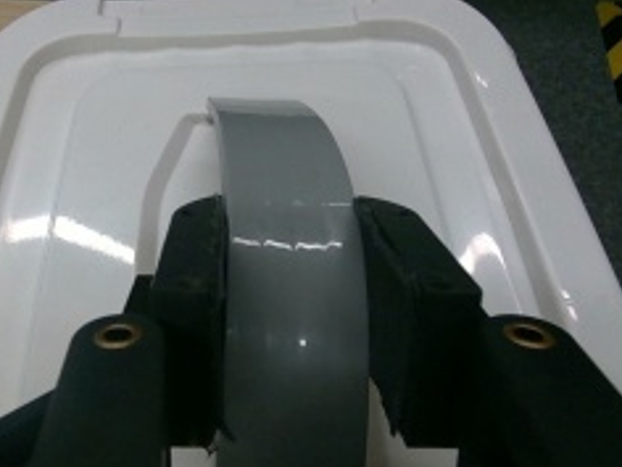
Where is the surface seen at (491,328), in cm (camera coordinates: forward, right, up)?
(7.6, 2.2, -1.2)

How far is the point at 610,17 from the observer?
1436 millimetres

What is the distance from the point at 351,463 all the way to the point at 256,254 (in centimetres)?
3.5

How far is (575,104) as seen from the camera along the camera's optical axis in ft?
4.181

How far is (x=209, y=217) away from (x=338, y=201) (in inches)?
0.94

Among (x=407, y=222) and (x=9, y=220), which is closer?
(x=407, y=222)

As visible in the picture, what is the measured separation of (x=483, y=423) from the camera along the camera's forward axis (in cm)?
7.5

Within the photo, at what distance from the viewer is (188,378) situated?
0.077 m

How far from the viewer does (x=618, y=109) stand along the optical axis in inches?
50.13

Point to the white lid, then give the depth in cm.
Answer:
(80, 154), 18.1 cm

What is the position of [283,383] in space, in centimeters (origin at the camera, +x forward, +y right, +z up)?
(8.8, -0.4, -2.3)

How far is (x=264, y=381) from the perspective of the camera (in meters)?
0.088

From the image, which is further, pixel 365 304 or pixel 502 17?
pixel 502 17

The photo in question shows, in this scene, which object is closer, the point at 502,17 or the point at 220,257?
the point at 220,257

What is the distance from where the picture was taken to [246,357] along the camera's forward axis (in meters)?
0.089

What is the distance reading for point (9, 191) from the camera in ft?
0.569

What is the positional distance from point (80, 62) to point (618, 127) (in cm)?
127.2

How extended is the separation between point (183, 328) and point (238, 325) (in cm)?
1.6
